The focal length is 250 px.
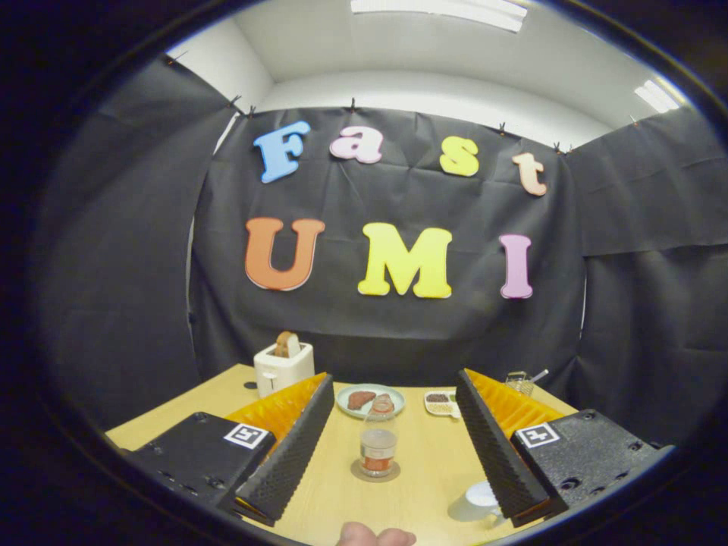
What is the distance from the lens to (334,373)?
836mm

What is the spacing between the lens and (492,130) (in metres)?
1.042

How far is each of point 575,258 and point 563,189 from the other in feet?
1.517

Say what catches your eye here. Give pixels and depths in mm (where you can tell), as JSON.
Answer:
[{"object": "white toaster", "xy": [283, 367], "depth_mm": 569}, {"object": "white cup", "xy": [475, 501]}, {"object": "pale green round plate", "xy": [365, 409]}, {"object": "clear plastic bottle", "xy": [378, 444]}, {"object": "light wooden tabletop", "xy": [425, 470]}, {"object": "small white dish", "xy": [442, 403], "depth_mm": 630}]

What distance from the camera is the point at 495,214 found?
0.952m

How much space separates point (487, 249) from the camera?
0.928 meters

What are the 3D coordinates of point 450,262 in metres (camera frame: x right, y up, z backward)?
(0.330, 0.047, -0.917)

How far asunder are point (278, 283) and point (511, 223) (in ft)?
3.350

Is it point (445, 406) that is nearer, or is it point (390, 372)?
point (445, 406)

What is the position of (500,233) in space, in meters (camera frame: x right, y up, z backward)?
(0.583, 0.201, -0.945)

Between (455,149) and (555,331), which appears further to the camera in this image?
(455,149)

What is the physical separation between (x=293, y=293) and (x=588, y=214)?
1493mm

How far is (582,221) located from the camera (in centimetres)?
91.9

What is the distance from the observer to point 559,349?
0.851 metres

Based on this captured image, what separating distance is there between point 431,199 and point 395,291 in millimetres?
463

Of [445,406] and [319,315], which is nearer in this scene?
[445,406]

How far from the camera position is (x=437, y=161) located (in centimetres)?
99.3

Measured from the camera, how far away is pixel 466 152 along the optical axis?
3.317ft
